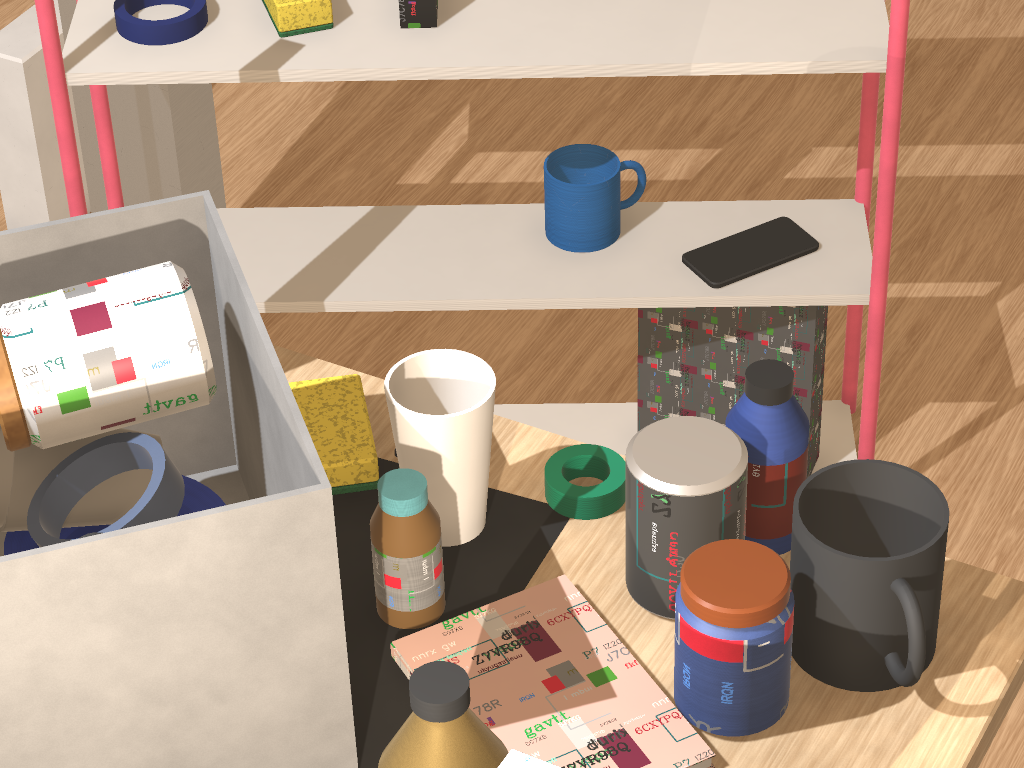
For this image, determine the depth of the jar seen at (733, 638). Answer in centimetres. Tell me briefly.
It's about 144 cm away.
Give the 3D distance separating the spot at (131, 671) and the jar seen at (733, 638). Answer in centimetres. Tell me briefly.
That's roughly 34 cm.
How far is the spot at (675, 761) from where the picture was taken (centimetres)? Tell me briefly.
Looks like 146 cm.
Distance of the spot at (965, 118) relative to the can seen at (679, 502) (centimetres)? Tell me briefly.
Roughly 231 cm in a straight line.
Check: the spot at (131, 671) nearer than 83 cm to camera?
no
What depth does the camera see the can seen at (679, 502) at (centimetres)? Tell me briefly.
Around 151 cm.
